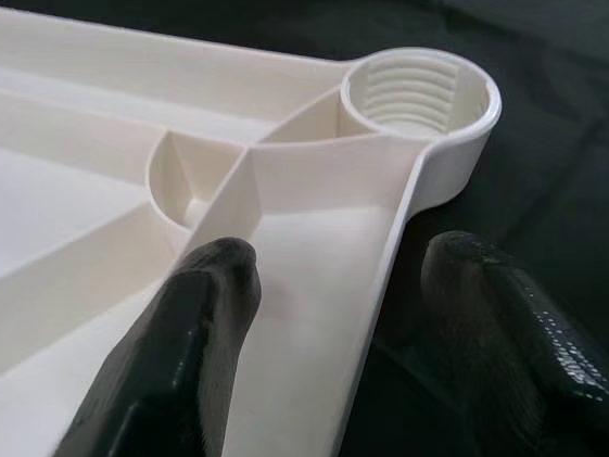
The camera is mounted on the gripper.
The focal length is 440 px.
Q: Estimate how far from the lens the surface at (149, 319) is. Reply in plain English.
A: Estimated at 6.6 centimetres.
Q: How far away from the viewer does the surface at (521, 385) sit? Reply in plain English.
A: 6.2 centimetres.
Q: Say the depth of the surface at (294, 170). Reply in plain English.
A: I'd say 15.7 centimetres.
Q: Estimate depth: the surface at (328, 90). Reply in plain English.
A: Approximately 18.4 centimetres.
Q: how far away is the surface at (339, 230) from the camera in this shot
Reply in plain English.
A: I'd say 15.5 centimetres.
